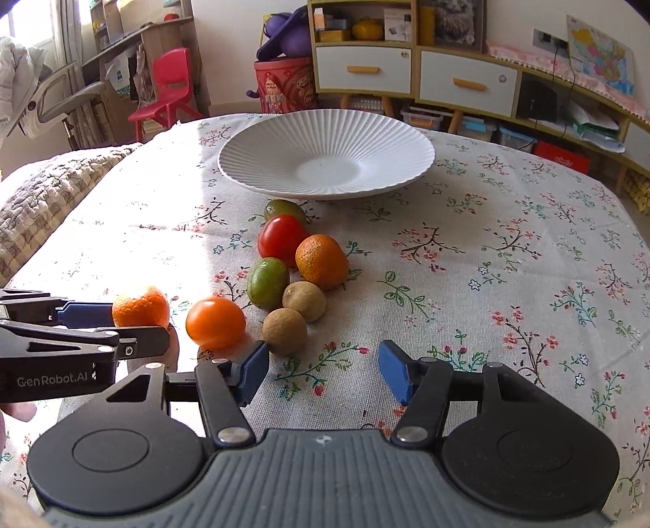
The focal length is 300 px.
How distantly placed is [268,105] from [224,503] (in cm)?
137.6

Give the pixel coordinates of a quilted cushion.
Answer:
[45,199]

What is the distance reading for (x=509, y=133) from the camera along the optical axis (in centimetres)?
93.6

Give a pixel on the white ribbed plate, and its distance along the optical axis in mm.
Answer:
(329, 134), 333 mm

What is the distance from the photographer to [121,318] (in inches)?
6.22

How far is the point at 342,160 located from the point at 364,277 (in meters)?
0.169

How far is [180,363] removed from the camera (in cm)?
16.8

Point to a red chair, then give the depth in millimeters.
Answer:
[169, 96], 1179 millimeters

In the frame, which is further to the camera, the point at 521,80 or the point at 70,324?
the point at 521,80

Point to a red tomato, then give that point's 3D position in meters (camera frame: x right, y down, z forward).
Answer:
[281, 239], at (-0.027, -0.025, 0.203)

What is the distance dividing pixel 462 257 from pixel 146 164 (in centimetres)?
42.7

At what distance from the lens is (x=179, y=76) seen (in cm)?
110.3

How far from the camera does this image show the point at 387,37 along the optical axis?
2.977 feet

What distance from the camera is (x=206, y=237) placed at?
250 mm

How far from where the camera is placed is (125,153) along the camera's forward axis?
0.416m

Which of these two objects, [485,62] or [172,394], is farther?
[485,62]

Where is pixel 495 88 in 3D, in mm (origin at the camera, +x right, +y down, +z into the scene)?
(621, -673, 794)

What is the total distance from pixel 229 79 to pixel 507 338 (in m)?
1.771

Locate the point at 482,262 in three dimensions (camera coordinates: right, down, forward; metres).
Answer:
(0.124, -0.011, 0.211)

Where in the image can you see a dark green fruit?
[284,211]

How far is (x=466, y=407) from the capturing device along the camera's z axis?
132 millimetres

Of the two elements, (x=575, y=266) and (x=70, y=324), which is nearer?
(x=70, y=324)

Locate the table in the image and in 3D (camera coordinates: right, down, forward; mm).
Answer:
[508,252], at (156, -20, 219)
